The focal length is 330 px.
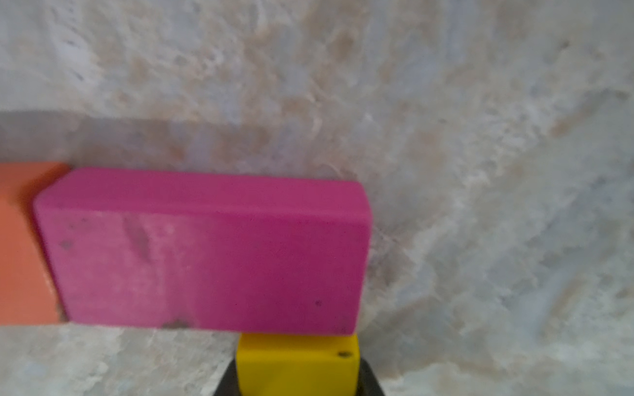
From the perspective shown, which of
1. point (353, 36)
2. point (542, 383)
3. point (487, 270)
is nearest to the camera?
point (353, 36)

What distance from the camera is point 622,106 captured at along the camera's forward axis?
0.070 meters

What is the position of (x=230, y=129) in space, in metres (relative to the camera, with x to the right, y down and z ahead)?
(-0.018, -0.013, 0.068)

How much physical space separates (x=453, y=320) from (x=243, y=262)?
0.065m

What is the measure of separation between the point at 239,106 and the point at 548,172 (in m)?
0.070

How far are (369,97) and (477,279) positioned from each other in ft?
0.179

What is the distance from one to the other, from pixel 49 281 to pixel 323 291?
55 millimetres

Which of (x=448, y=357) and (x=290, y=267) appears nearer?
(x=290, y=267)

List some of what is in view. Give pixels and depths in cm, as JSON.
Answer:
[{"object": "end magenta block", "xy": [203, 253], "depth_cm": 6.1}, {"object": "gripped yellow block", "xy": [296, 371], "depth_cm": 7.5}]

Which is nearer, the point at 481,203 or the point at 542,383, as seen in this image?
the point at 481,203

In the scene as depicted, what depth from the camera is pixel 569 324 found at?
96 millimetres

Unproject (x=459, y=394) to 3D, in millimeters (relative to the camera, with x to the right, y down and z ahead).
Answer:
(46, 59, 108)

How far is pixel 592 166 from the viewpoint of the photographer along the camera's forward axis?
0.075 meters

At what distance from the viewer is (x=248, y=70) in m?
0.063

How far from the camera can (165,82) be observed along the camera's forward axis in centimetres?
6.3

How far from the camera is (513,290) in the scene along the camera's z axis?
9.0cm

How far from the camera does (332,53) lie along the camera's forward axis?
6.2cm

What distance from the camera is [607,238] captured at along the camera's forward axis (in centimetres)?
8.4
